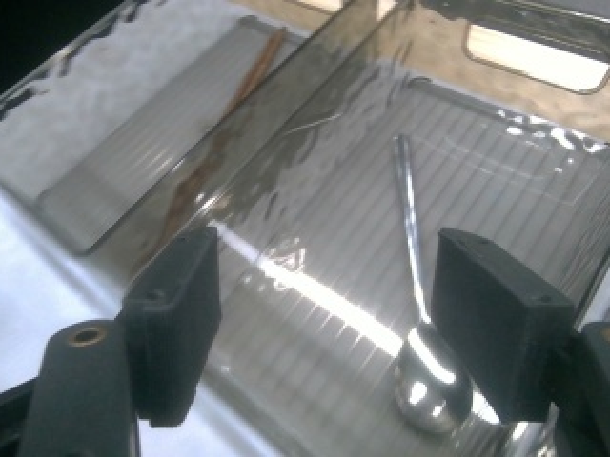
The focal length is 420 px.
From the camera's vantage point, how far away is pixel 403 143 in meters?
0.291

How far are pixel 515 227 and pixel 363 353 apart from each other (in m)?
0.119

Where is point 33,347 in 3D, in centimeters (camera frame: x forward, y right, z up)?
(25.5, -17.2, -7.6)

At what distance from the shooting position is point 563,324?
70 mm

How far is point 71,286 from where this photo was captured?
0.896 ft

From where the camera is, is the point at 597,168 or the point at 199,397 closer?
the point at 199,397

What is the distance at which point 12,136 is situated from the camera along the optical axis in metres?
0.276

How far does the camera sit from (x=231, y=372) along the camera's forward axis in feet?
0.756

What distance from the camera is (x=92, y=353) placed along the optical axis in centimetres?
6.0

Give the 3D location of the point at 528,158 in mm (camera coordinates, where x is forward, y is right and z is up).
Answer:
(274, 146, 45)

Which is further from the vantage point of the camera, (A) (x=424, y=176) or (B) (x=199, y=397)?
(A) (x=424, y=176)

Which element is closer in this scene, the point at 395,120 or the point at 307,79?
the point at 307,79

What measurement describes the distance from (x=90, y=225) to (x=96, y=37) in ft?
0.447

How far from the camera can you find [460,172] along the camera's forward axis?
27.5 centimetres

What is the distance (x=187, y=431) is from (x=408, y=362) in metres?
0.124

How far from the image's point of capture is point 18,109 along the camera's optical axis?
271 millimetres

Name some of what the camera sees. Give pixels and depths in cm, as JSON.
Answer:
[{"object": "spoon", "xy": [429, 381], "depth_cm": 21.3}]

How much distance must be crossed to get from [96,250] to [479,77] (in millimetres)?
268
